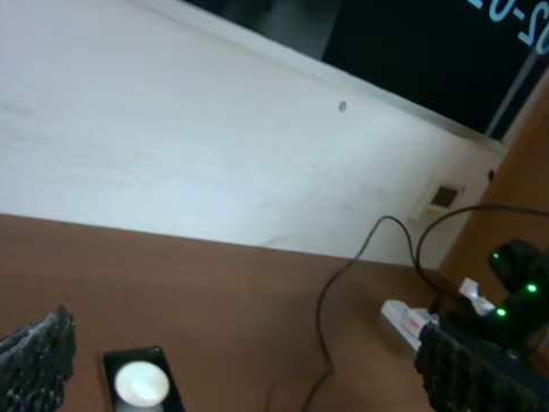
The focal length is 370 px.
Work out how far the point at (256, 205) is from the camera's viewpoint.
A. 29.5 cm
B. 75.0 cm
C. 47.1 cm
B

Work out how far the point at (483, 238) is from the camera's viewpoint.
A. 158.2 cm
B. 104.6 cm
B

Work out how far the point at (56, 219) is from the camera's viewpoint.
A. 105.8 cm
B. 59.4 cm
B

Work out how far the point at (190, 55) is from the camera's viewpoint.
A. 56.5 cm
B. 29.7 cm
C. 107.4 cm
A

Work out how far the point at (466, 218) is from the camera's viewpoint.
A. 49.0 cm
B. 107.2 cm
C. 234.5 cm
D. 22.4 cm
B

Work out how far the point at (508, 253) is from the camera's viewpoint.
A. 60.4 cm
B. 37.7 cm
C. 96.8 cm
A

